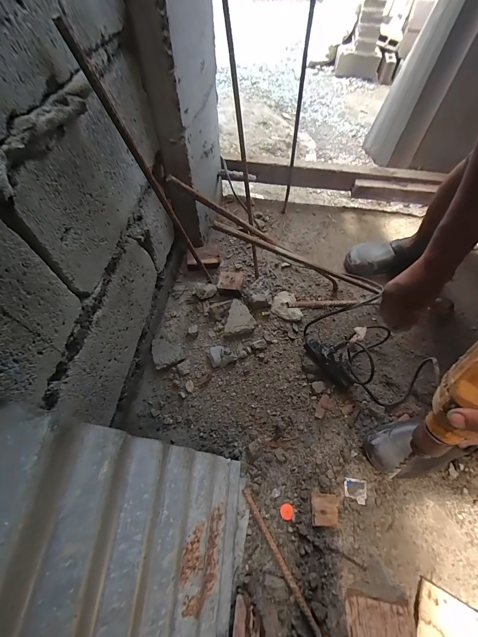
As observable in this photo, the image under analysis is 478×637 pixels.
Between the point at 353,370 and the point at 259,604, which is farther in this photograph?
the point at 353,370

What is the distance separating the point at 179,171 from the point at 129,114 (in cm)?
19.1

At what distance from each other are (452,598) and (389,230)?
3.225ft

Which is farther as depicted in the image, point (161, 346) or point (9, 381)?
point (161, 346)

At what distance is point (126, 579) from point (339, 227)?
41.38 inches

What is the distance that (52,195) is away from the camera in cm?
34.1

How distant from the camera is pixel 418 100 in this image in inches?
37.46

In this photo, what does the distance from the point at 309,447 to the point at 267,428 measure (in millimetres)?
103

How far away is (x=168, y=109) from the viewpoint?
1.803ft

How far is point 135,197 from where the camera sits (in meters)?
0.552

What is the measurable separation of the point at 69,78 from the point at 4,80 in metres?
0.103

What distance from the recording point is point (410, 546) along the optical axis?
1.826 feet

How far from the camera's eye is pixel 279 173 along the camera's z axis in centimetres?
98.5

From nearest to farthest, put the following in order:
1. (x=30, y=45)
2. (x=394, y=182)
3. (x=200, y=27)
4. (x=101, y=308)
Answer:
1. (x=30, y=45)
2. (x=101, y=308)
3. (x=200, y=27)
4. (x=394, y=182)

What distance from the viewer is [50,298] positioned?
36.0cm

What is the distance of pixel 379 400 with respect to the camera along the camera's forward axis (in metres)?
0.687

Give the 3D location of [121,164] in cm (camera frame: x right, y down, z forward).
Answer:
(-20.5, -26.6, 48.5)

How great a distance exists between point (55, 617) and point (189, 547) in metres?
0.215

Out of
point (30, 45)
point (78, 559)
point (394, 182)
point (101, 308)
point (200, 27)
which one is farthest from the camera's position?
point (394, 182)

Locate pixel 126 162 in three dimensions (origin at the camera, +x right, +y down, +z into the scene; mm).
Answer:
(-201, -278, 500)

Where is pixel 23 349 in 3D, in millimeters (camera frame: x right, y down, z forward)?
(-255, 37, 330)

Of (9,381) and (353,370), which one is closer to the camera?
(9,381)

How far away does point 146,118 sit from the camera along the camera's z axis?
53.4 cm
